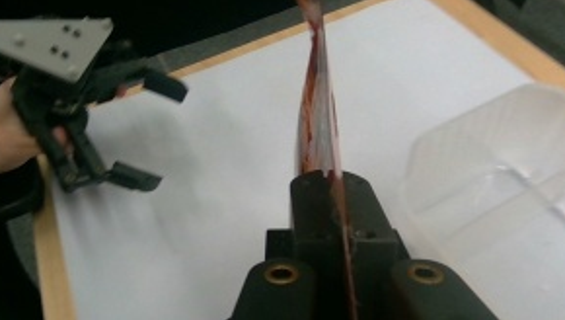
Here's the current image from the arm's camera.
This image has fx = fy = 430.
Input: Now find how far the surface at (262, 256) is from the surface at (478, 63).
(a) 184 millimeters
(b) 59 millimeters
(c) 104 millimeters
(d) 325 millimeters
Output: (d) 325 millimeters
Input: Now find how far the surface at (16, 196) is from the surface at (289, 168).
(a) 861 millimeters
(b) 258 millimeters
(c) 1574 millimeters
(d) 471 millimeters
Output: (b) 258 millimeters
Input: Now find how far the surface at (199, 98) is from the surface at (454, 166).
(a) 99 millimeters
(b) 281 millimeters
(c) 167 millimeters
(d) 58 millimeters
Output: (b) 281 millimeters
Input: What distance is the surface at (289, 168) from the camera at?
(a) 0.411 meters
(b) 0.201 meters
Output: (a) 0.411 meters
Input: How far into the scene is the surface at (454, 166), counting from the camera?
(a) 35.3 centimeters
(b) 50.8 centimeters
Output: (a) 35.3 centimeters
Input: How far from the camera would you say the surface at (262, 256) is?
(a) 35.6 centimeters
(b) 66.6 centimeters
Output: (a) 35.6 centimeters
